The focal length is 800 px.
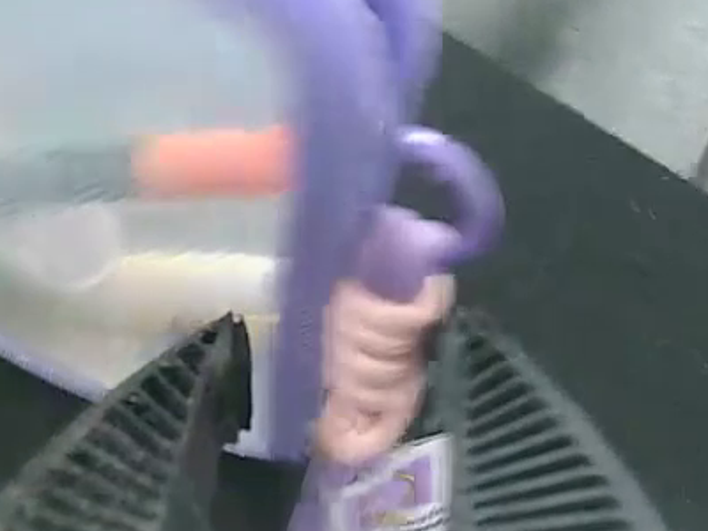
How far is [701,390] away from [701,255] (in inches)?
2.86

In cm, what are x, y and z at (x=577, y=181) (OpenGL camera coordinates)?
(10.4, 3.9, -37.8)

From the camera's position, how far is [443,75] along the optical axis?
40.9 centimetres

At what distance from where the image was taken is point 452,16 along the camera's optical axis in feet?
1.841

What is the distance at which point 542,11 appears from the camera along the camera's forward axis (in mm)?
544

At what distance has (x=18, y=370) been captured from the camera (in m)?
0.262

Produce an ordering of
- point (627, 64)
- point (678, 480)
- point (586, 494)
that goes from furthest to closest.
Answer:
point (627, 64) > point (678, 480) > point (586, 494)

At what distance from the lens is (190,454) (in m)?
0.108

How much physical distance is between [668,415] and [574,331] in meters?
0.044

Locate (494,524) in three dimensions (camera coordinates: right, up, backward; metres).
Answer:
(0.016, -0.029, -0.093)

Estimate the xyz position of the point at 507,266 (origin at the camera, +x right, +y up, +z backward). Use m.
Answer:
(0.063, 0.000, -0.336)

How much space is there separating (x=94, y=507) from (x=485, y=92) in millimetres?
347

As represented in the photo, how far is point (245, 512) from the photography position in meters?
0.249

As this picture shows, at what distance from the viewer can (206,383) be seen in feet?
0.388

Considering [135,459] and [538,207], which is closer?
[135,459]

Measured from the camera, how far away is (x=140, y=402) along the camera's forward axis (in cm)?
11.2

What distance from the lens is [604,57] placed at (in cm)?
54.8

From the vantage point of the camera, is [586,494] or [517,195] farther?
[517,195]

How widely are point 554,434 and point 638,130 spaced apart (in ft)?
1.674

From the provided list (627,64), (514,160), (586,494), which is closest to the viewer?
(586,494)

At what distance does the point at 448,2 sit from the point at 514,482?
1.650 ft

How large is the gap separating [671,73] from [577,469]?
49.6 cm

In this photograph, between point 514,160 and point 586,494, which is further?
point 514,160
